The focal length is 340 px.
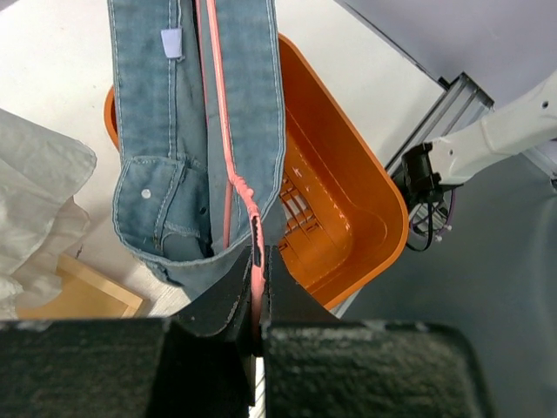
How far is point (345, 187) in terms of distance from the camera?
1.784 ft

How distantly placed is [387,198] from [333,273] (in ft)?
0.50

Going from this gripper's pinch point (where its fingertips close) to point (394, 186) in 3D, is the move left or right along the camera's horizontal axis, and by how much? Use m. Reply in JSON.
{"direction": "right", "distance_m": 0.161}

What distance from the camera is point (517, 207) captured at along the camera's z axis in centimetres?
68.3

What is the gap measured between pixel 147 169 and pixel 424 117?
0.62 metres

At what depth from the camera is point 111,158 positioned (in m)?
0.57

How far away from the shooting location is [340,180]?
1.791 ft

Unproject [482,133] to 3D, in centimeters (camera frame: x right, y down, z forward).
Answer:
(25.4, -9.8, 41.8)

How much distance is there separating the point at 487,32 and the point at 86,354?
2.659ft

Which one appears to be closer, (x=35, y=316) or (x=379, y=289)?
(x=35, y=316)

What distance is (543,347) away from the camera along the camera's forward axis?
24.33 inches

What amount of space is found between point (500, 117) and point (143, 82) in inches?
15.31

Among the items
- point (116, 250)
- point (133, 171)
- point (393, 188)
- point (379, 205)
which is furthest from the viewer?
point (116, 250)

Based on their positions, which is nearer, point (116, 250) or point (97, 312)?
point (97, 312)

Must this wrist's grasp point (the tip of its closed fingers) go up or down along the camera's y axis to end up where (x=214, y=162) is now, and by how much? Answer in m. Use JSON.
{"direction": "up", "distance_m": 0.053}

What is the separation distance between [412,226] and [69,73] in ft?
2.20

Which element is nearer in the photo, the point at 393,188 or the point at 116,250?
the point at 393,188

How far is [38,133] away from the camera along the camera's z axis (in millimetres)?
270

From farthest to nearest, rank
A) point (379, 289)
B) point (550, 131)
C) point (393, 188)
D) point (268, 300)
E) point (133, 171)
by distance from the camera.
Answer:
point (379, 289), point (393, 188), point (550, 131), point (133, 171), point (268, 300)

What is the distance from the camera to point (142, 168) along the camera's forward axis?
0.26 metres

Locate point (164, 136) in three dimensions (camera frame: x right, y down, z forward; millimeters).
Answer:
(-86, -58, 259)

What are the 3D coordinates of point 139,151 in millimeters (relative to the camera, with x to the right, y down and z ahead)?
(-104, -46, 258)

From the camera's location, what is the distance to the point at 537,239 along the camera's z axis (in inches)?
26.44

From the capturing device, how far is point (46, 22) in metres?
0.61

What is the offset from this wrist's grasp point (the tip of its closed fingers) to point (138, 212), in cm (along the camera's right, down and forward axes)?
(-9.8, -1.8, 10.6)

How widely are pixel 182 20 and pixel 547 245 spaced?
0.77m

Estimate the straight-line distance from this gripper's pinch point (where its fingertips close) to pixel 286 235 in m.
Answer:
0.42
